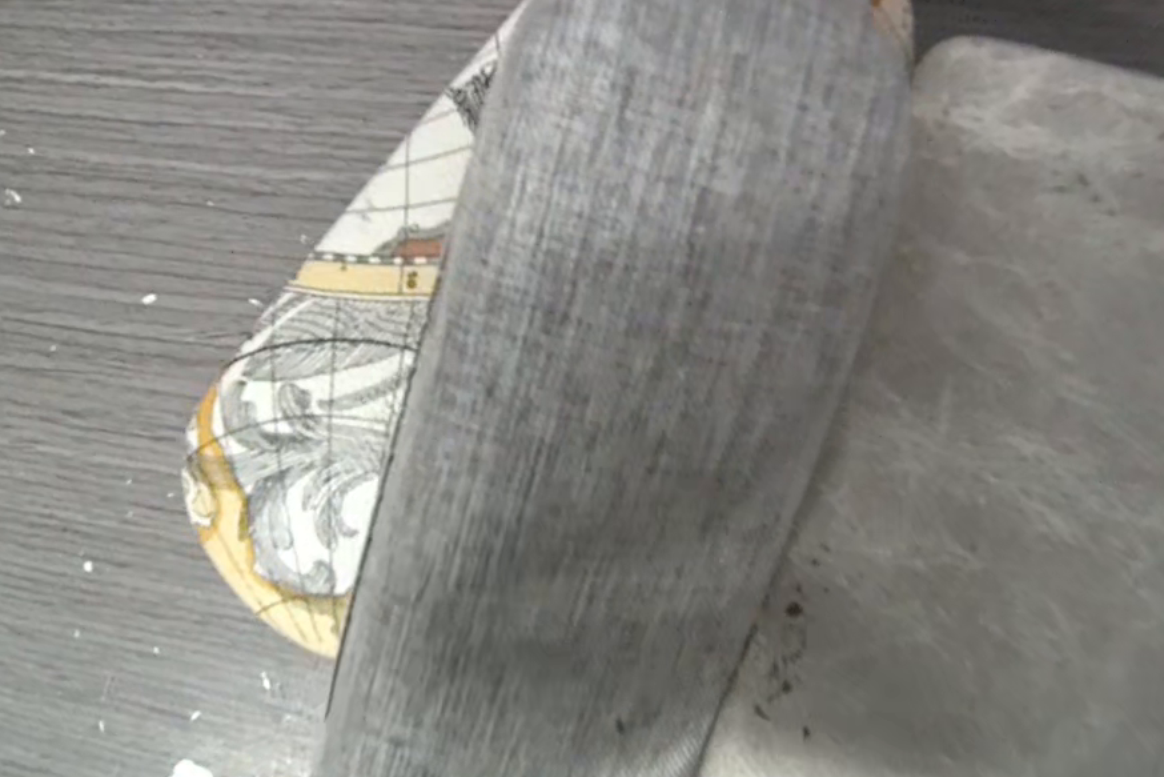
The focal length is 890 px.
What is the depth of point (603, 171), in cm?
10.5
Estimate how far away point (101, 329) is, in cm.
20.6
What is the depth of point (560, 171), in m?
0.105
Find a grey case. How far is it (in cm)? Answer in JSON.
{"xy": [593, 419], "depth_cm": 10.9}
